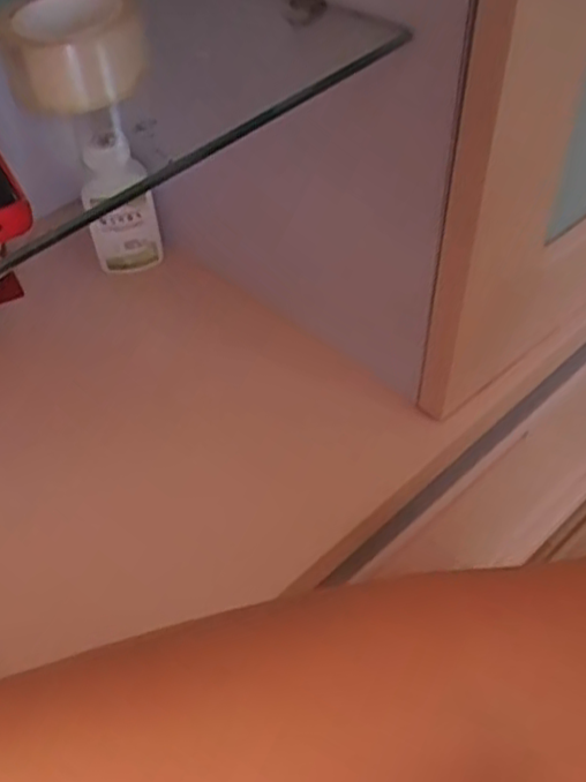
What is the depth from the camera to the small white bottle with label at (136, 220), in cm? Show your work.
Edge pixels: (95, 112), (136, 271)
Real span parallel to the image plane ≈ 10.9 cm
Apparent span = √((136 - 95)² + (271 - 112)²) = 164 px
Focal length ≈ 780 px
Distance = focal length × real span / apparent span = 780 × 10.9 / 164 = 51.8 cm
